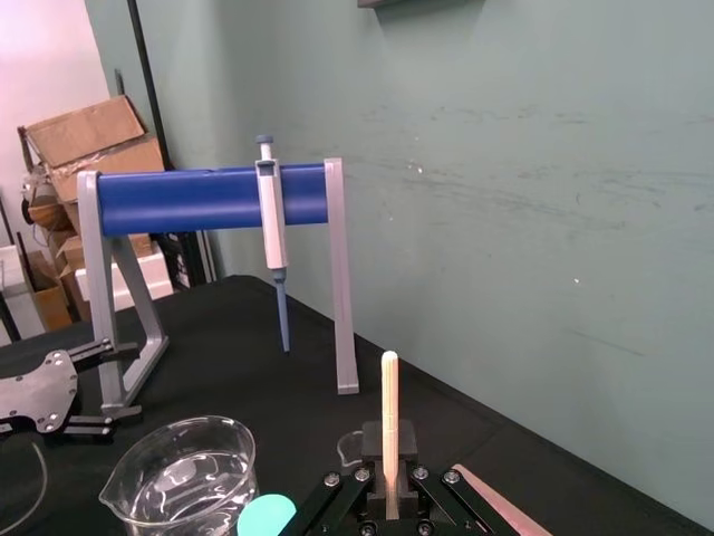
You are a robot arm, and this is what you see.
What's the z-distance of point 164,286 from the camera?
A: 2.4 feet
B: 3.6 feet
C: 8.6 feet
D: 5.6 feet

D

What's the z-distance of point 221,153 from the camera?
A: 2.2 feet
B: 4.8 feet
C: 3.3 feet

B

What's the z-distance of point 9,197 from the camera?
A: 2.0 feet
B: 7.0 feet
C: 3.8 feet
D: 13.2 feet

B

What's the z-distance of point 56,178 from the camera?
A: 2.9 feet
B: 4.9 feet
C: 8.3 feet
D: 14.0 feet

B

